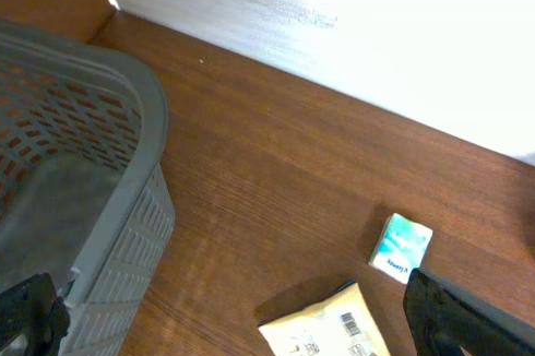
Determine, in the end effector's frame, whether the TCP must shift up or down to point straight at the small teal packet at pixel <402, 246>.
down
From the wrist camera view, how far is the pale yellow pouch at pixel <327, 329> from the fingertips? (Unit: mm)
about 381 mm
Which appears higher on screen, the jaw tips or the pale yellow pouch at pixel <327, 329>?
the jaw tips
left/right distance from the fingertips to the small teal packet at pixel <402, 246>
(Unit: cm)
21.6 cm right
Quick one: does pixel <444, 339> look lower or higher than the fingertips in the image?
lower
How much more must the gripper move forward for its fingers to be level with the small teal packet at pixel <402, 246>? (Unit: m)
about 0.292 m
